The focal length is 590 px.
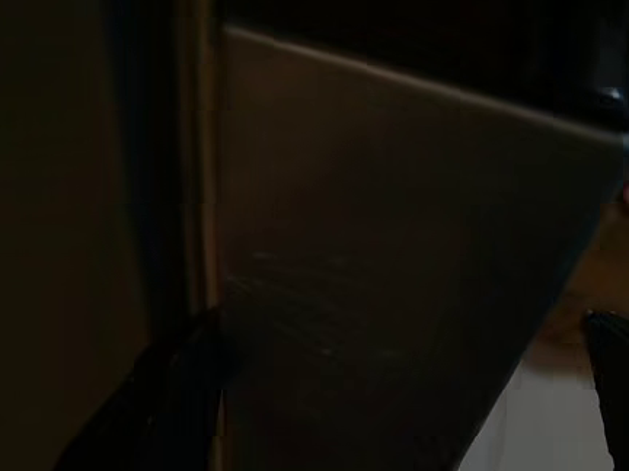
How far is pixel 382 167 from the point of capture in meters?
0.077

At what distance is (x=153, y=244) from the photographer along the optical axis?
0.349ft

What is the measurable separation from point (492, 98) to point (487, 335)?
3.8 centimetres

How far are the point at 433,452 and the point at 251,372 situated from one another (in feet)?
0.135

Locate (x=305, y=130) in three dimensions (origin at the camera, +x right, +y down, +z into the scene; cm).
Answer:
(-0.1, -1.4, 7.7)

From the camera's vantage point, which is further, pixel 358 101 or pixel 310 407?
pixel 310 407

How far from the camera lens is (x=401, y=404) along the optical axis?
0.345 ft

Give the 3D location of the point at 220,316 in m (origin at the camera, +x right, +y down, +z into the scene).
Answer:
(-0.016, 0.014, 0.102)

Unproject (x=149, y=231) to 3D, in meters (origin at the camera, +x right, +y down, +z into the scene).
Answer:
(-0.029, 0.000, 0.105)

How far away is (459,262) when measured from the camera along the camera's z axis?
0.269ft

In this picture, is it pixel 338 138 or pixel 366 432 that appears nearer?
pixel 338 138

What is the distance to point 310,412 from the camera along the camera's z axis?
10.9 centimetres

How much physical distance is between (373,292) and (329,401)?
28 mm

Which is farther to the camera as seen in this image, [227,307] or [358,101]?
[227,307]

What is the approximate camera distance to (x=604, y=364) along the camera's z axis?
0.301 feet

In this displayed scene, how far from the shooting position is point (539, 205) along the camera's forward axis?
74 millimetres

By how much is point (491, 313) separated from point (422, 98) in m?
0.035

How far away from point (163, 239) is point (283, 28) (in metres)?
0.045

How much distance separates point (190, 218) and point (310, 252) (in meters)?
0.023

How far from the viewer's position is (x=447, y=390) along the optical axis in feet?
0.334

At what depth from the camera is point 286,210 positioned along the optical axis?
8.5 centimetres
